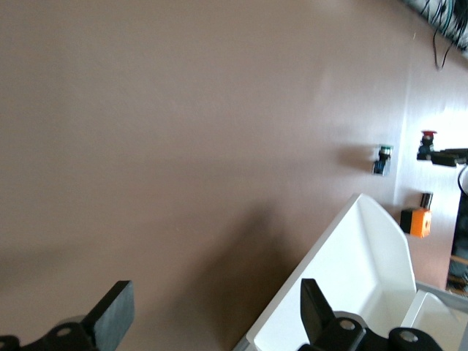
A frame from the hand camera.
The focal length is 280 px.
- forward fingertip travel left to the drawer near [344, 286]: 28.1 centimeters
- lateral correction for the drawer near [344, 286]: right
